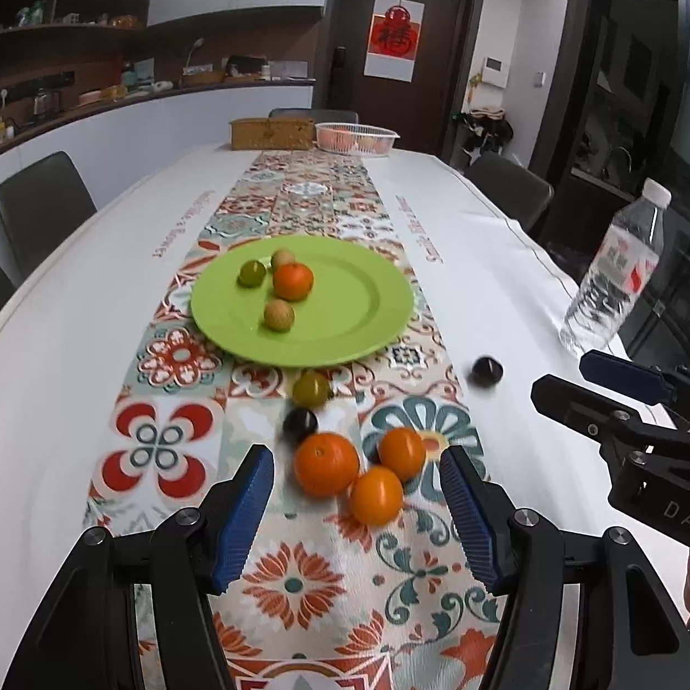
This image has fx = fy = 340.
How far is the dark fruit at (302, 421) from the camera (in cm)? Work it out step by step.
Physical span ≈ 2.4 cm
Endpoints: (284, 434), (314, 414)
Span in the image = sqrt((314 - 284)^2 + (434 - 414)^2) = 36 px
Distance = focal length * physical span / span in the image = 340 * 2.4 / 36 = 22.7 cm
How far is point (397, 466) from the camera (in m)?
0.203
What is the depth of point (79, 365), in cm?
24.4
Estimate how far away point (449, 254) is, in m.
0.461
